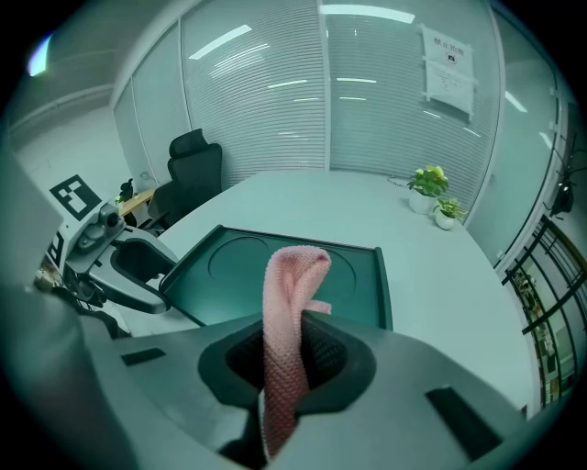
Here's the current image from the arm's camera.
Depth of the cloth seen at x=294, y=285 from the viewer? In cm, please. The depth is 10.1 centimeters.
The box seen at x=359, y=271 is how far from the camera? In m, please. Depth: 0.139 meters.
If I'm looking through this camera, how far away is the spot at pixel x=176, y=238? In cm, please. Close to 32.8 centimeters.
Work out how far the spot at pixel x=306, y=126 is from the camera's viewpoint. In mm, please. That's 647 millimeters.
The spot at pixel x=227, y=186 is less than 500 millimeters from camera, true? No
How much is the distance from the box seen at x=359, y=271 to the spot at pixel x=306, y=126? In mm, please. Roughly 840 millimeters in a straight line.
